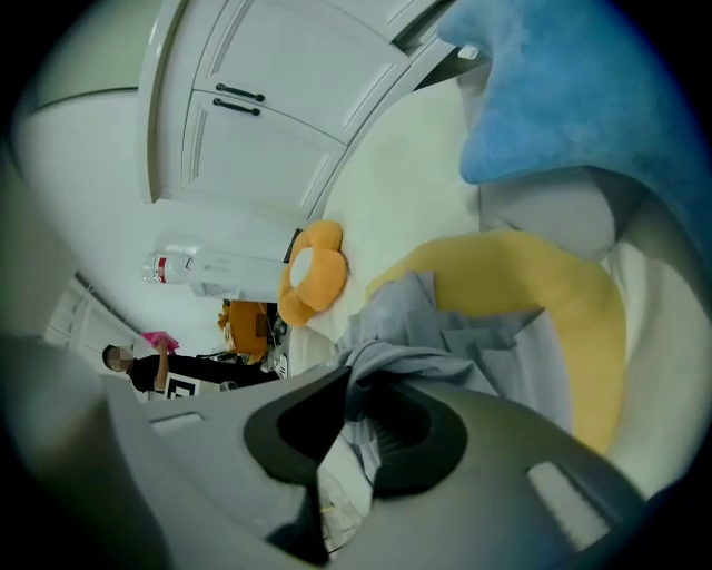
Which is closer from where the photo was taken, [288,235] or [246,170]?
[246,170]

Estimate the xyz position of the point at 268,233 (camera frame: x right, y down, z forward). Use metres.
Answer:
(-0.640, -0.389, 1.140)

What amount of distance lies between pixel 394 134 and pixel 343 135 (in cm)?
20.2

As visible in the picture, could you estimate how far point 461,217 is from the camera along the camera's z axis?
0.567 ft

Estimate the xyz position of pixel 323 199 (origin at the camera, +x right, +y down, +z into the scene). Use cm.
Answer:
(-10.8, -29.3, 53.4)

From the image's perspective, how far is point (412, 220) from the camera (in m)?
0.232

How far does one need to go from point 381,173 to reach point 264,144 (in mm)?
333

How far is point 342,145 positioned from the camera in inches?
15.65

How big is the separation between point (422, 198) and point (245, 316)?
1.787 meters

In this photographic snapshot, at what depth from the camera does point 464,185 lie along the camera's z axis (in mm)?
168

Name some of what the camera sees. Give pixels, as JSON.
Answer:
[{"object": "person", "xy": [188, 369]}, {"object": "shorts", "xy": [468, 345]}]

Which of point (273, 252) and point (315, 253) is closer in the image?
point (315, 253)

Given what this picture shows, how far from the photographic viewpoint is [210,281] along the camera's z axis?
102.6cm

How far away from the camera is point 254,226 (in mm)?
1050

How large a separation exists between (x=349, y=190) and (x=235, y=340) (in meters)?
1.665

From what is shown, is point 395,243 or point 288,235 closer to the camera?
point 395,243

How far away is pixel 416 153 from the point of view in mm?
222

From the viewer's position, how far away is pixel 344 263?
365 millimetres
